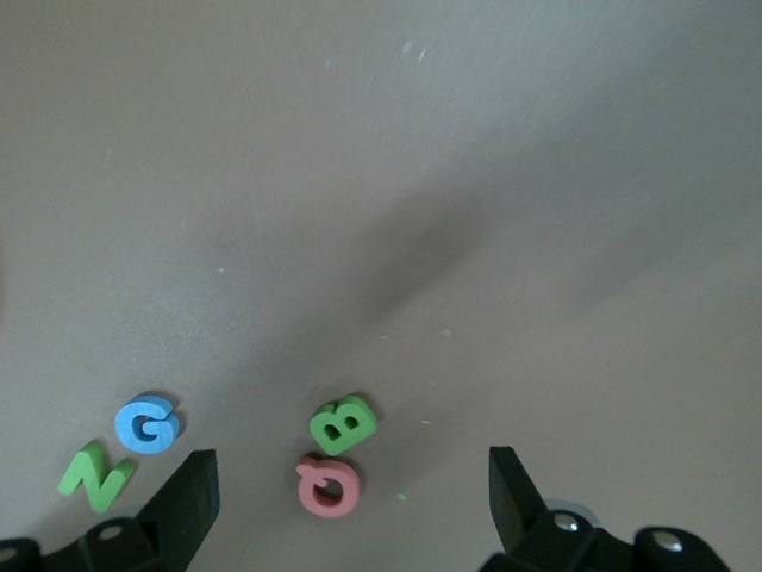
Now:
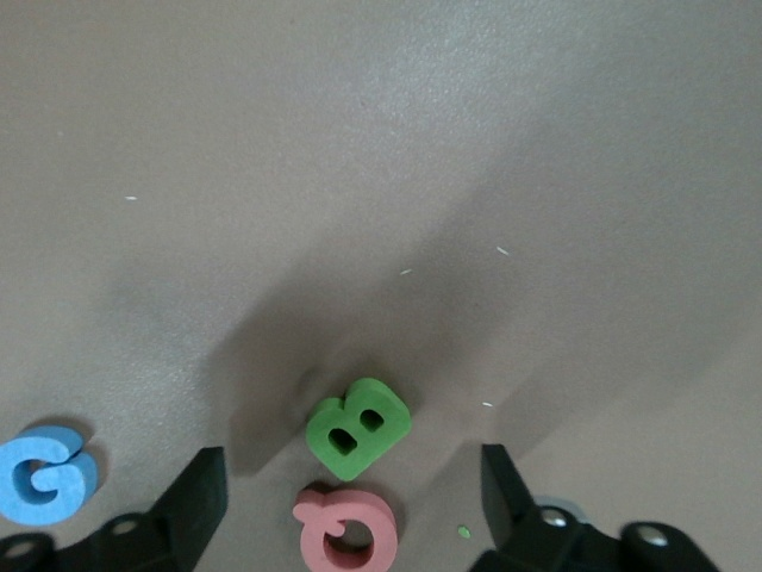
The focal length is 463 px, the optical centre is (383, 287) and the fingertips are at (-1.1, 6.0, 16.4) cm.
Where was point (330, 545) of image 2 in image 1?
[316, 491]
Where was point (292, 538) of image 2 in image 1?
[293, 484]
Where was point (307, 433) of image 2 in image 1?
[311, 424]
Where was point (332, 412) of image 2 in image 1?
[327, 415]
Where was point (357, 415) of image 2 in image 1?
[343, 418]
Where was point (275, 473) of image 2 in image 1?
[287, 444]
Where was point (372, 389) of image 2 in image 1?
[354, 404]
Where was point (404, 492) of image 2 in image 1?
[367, 467]
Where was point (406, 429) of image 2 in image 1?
[373, 430]
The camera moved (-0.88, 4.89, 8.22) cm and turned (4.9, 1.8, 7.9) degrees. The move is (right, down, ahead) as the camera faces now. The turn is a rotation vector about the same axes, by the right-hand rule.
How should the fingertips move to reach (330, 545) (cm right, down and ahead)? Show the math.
In image 1: (316, 491)
Lens distortion: small
Without the rotation = (316, 491) rotated by (-4.9, -1.8, -7.9) degrees = (331, 550)
Shift in y = 550 - 545 = 5 px, too small to triangulate
Depth: about 16.1 cm
Right of the camera = (x - centre x) * depth / focal length = (330 - 383) * 16.1 / 463 = -1.8 cm
Down from the camera = (y - centre y) * depth / focal length = (545 - 287) * 16.1 / 463 = 9.0 cm
From the fingertips = (right, down, depth) - fingertips = (-1.8, 9.0, 16.1) - (-1.1, 6.0, 16.4) = (-0.7, 3.0, -0.3) cm
Between the fingers? no
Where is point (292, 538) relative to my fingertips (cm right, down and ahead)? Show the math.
In image 1: (293, 484)
Lens distortion: small
Without the rotation = (293, 484) rotated by (-4.9, -1.8, -7.9) degrees = (306, 546)
Shift in x = 306 - 292 = 14 px
Pixels from centre = 306 - 383 = -77 px
Depth = (focal length * move right - pixels from centre * move ahead) / shift = (463 * (-0.88) - (-77) * 8.22) / 14 = (-407.44 - (-632.94)) / 14 = 225.5 / 14 = 16.1 cm
Right of the camera = (x - centre x) * depth / focal length = (292 - 383) * 16.1 / 463 = -3.2 cm
Down from the camera = (y - centre y) * depth / focal length = (538 - 287) * 16.1 / 463 = 8.7 cm
From the fingertips = (right, down, depth) - fingertips = (-3.2, 8.7, 16.1) - (-1.1, 6.0, 16.4) = (-2.1, 2.7, -0.3) cm
Between the fingers? no
